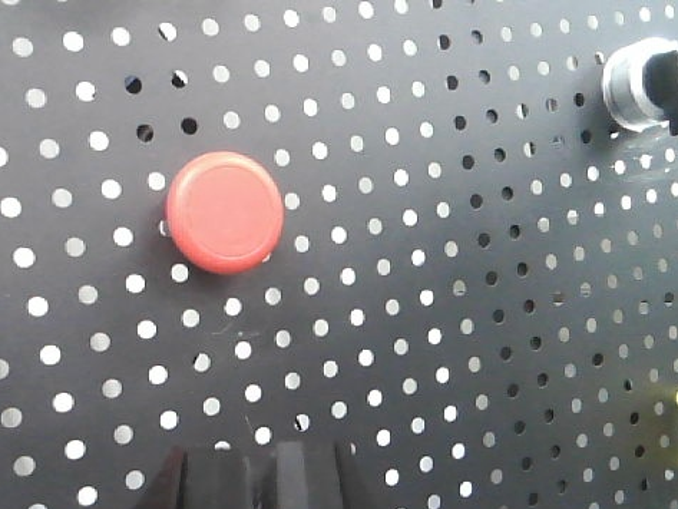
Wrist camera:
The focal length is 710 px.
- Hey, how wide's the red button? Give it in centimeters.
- Roughly 4.1 centimeters.
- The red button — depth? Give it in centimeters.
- Roughly 23.2 centimeters.
